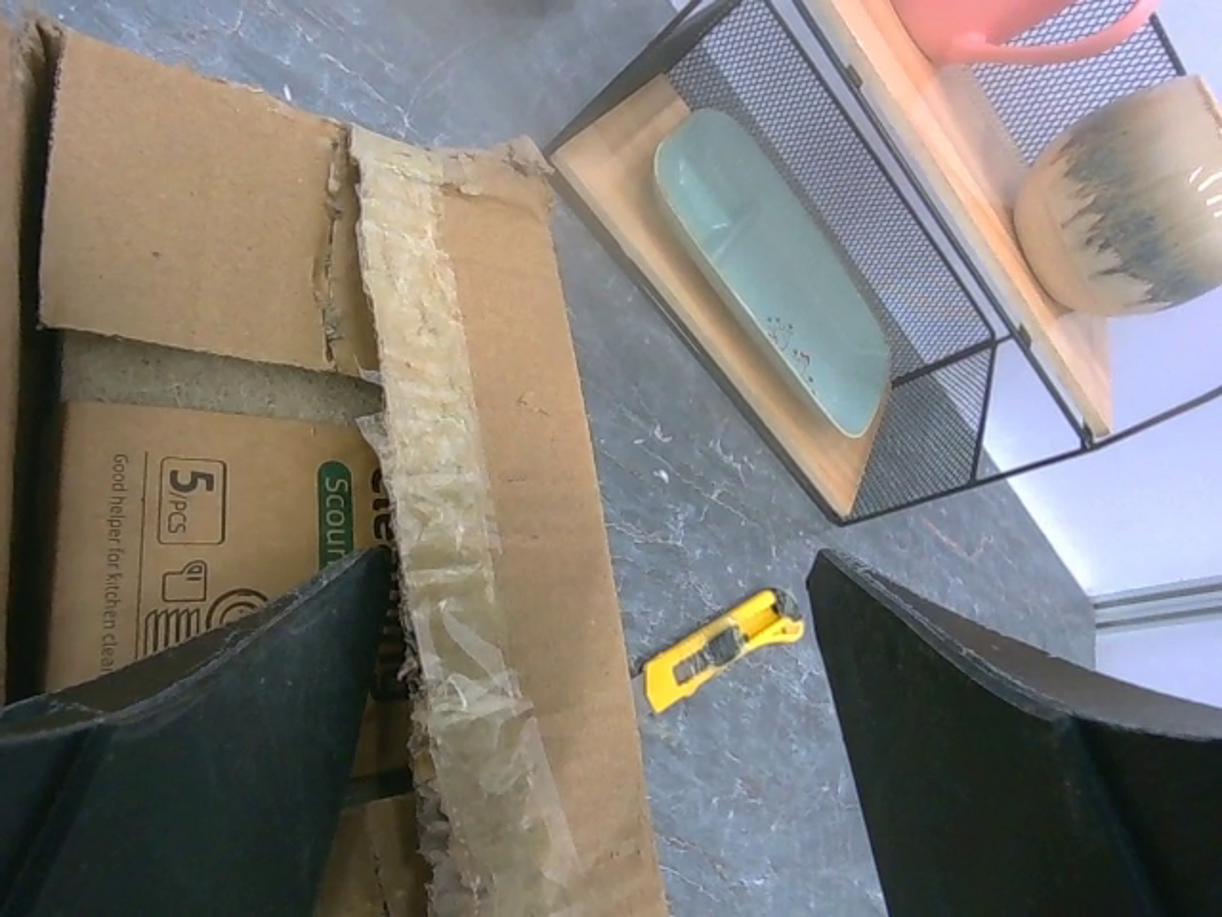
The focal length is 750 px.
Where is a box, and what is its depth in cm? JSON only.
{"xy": [180, 211], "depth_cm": 14.4}
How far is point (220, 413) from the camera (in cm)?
15.3
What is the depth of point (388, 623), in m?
0.154
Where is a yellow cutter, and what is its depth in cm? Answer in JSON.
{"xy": [766, 619], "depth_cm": 41.0}
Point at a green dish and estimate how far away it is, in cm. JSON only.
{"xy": [778, 272], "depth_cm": 49.5}
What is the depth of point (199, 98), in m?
0.149
